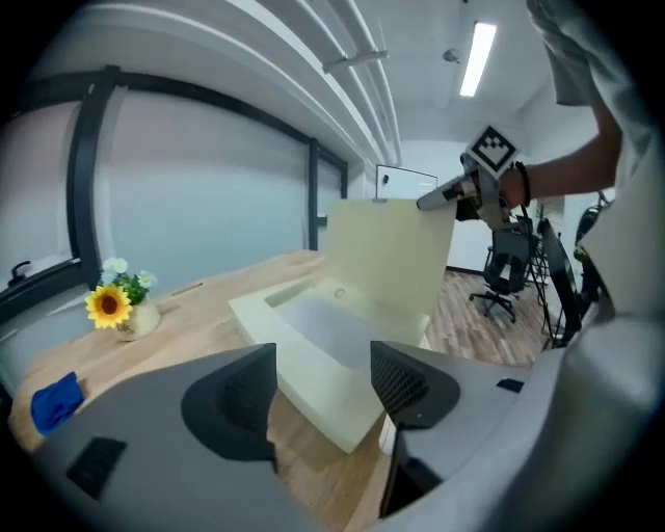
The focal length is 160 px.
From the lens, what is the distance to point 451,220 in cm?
23.2

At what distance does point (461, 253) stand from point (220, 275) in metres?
3.46

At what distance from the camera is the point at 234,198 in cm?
88.0

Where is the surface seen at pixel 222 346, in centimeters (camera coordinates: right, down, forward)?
(-19.8, 14.9, 24.2)

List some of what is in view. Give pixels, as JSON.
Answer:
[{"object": "blue cloth", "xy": [58, 401]}, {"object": "sunflower pot", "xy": [122, 311]}]

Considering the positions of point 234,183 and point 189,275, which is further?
point 234,183

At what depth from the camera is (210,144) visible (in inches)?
25.07

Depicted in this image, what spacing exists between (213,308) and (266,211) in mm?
973

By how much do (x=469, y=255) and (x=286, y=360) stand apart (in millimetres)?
3447

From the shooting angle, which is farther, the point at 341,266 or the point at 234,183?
the point at 234,183

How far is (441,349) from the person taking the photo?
94.6 centimetres

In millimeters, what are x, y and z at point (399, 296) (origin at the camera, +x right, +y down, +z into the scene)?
(155, 64, 320)

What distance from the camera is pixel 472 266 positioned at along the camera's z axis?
7.693ft

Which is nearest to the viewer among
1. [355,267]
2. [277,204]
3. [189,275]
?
[355,267]

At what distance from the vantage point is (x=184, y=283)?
2.252 feet

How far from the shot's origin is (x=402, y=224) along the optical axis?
0.958ft

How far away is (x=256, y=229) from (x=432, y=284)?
1.15 m

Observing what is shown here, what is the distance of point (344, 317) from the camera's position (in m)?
0.32
